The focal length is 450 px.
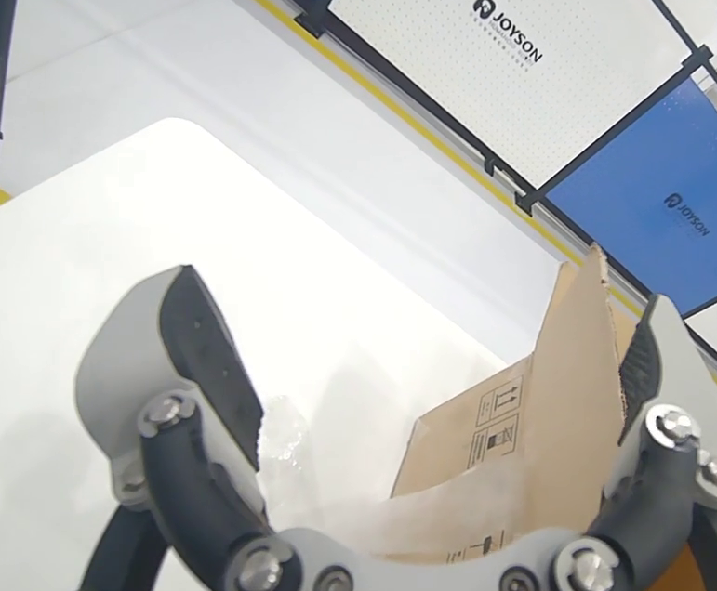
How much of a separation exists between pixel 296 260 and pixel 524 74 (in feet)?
6.807

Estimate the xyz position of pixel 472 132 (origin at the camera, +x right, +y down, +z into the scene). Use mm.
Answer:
(618, -891, 2320)

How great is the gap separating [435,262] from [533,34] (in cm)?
121.2

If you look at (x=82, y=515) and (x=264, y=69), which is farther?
(x=264, y=69)

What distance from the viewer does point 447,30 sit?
78.52 inches

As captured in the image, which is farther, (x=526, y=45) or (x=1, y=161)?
(x=526, y=45)

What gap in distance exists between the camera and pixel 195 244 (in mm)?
432

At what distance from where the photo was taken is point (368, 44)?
7.004 ft

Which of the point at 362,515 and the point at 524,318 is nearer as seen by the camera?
the point at 362,515

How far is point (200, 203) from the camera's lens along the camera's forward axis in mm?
458

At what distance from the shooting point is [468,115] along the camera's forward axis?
2261 millimetres

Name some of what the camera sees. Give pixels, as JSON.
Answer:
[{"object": "box", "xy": [512, 435]}]

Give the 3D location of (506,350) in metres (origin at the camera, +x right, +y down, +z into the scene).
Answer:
(0.581, 0.219, 1.697)

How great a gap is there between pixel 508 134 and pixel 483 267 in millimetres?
860

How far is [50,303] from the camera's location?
342mm

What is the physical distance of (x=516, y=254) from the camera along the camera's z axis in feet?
7.108

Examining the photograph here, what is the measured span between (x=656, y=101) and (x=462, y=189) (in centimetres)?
106.0

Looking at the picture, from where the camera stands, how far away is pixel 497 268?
200.0 centimetres
